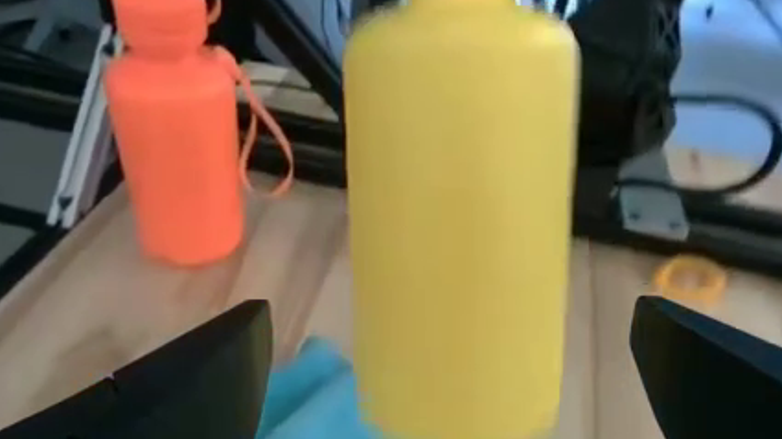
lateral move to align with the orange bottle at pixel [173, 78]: 14 centimetres to the left
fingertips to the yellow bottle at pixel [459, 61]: 7 centimetres
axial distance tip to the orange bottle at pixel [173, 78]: 24 centimetres
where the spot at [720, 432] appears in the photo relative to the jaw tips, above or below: below
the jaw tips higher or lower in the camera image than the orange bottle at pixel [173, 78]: lower
